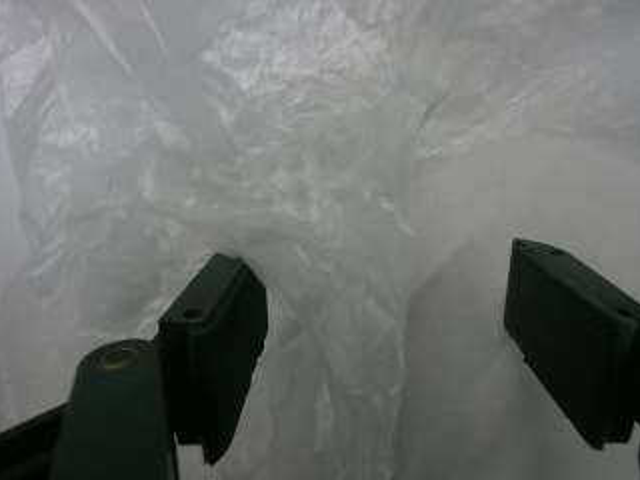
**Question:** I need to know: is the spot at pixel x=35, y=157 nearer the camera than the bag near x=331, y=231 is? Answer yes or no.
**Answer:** No.

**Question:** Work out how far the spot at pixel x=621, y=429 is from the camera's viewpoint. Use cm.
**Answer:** The depth is 6.6 cm.

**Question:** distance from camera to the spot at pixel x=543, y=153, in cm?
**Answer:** 12.5 cm from the camera.

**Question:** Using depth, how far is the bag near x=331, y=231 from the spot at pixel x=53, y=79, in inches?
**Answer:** About 4.7 in.

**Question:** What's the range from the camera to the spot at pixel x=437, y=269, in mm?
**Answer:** About 103 mm from the camera.

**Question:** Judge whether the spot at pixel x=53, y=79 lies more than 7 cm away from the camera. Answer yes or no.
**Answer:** Yes.

